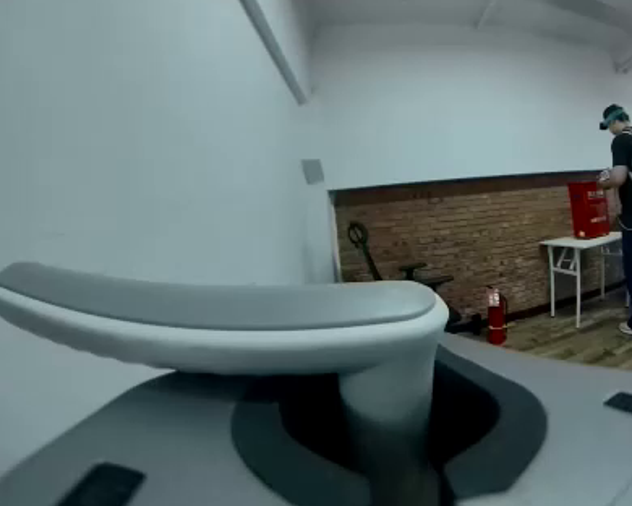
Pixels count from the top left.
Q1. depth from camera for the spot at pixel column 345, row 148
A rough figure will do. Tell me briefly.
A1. Close to 1.9m.

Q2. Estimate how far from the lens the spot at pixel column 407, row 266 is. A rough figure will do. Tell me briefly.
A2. Close to 1.9m.

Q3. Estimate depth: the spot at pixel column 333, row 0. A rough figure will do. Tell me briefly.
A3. Close to 1.5m.

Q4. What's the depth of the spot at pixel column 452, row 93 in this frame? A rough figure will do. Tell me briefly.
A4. About 1.7m.

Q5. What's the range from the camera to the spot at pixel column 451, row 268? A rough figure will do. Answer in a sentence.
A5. The depth is 2.0m.

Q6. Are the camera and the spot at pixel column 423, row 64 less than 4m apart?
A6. yes

